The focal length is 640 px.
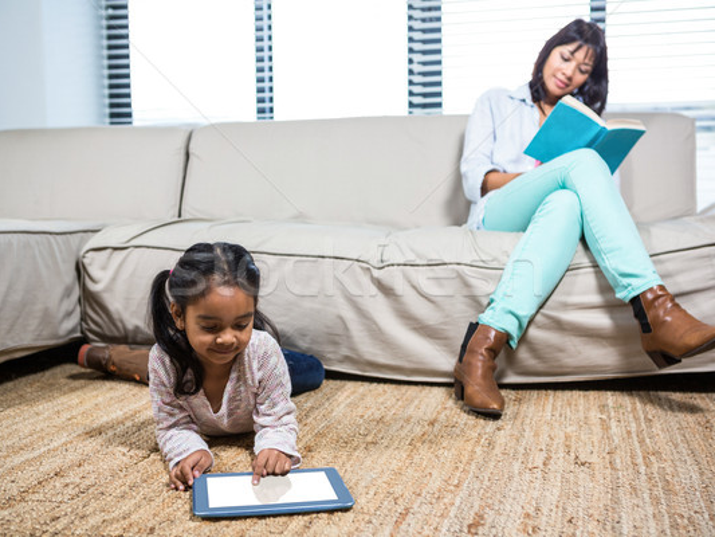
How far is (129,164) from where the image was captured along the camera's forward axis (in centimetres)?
205

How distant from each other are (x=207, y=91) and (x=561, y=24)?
1488 mm

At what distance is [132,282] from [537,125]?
3.56ft

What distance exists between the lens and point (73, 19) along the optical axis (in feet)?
9.39

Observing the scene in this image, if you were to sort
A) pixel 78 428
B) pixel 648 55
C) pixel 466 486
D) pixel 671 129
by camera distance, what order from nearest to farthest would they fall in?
pixel 466 486 → pixel 78 428 → pixel 671 129 → pixel 648 55

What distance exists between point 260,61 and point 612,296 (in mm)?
2041

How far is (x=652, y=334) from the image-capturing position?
1168 millimetres

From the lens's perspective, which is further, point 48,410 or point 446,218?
point 446,218

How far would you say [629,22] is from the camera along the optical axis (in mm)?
2445

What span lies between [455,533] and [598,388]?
0.75 m

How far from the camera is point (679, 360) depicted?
1154 mm

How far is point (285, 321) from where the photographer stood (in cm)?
144

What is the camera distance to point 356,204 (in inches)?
74.1

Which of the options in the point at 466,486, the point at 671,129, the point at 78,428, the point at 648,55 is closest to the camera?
the point at 466,486

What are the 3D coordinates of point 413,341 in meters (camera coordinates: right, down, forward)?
(0.12, 0.16, 1.37)

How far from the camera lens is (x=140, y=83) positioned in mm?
2911

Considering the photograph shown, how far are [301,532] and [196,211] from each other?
1.40 metres

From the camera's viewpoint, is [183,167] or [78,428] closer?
[78,428]

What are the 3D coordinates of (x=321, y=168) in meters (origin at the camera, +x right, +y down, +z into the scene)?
(-0.11, -0.30, 1.93)

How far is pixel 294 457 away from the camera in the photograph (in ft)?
2.96

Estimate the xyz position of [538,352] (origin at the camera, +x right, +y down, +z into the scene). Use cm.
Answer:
(37, 17, 132)

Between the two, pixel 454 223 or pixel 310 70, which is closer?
pixel 454 223

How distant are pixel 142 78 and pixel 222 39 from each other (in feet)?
1.36
